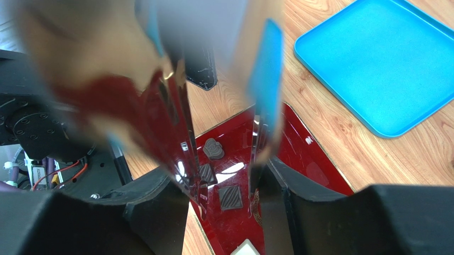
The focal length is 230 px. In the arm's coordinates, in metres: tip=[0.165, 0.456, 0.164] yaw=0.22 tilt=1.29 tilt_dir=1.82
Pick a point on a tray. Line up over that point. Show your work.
Tray: at (377, 52)
Where the gripper would land: (236, 185)
Gap right in the image: about 0.205 m
Gap up in the image: about 0.179 m
Image right, in the arm's axes = (cos(yaw), sin(yaw)) = (cos(0.22), sin(0.22)) = (0.976, 0.218)
Image up, in the arm's axes = (-sin(yaw), cos(yaw)) = (-0.218, 0.976)
Move = gap right * image right + gap up * image up = 0.205 * (0.976, 0.218) + 0.179 * (-0.218, 0.976) = (0.161, 0.219) m
New position = tip + move = (0.165, 0.456) + (0.161, 0.219) = (0.326, 0.675) m
Length of the move = sqrt(0.161^2 + 0.219^2) = 0.272 m
Already lined up (within 0.02 m)? 0.272 >= 0.02, so no
